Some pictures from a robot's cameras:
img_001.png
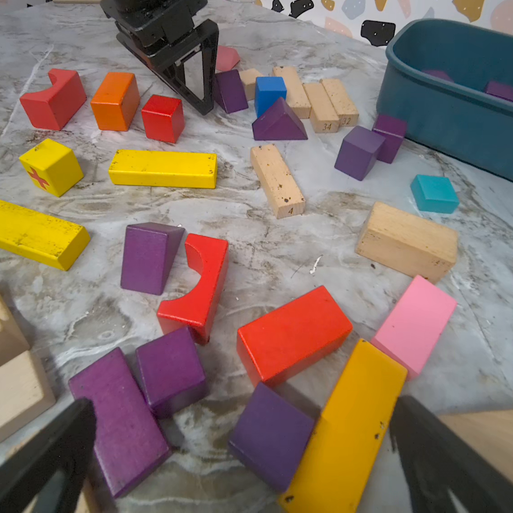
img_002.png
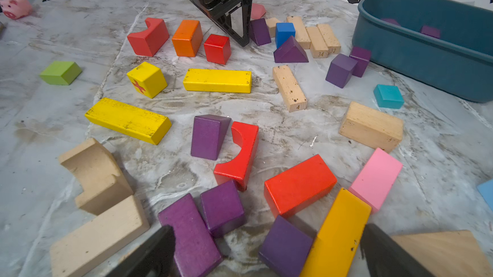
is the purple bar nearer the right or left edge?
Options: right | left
right
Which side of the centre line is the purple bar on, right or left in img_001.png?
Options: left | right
right
